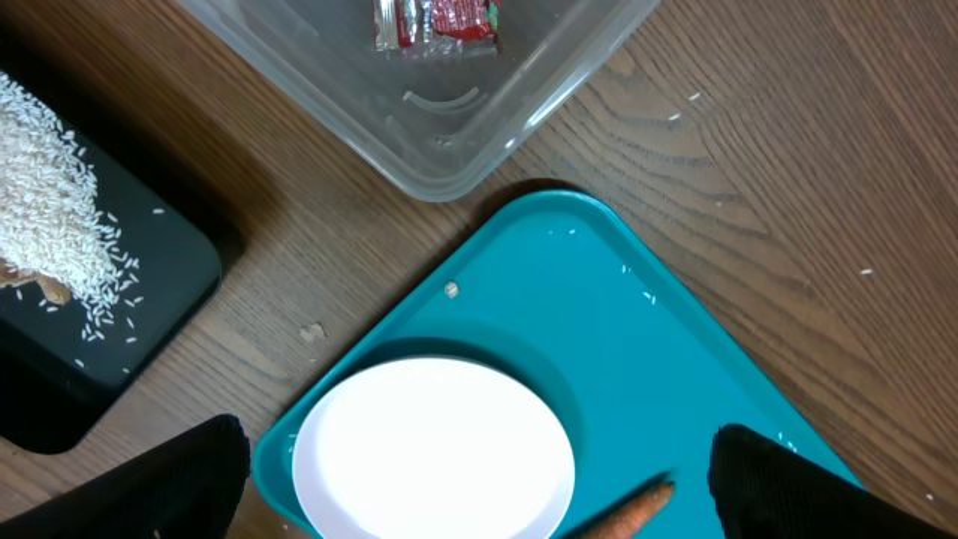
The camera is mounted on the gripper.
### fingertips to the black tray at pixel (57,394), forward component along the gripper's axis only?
Roughly 0.172 meters

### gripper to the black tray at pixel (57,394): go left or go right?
Left

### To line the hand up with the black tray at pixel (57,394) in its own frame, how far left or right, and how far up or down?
Left by 0.272 meters; down by 0.136 meters

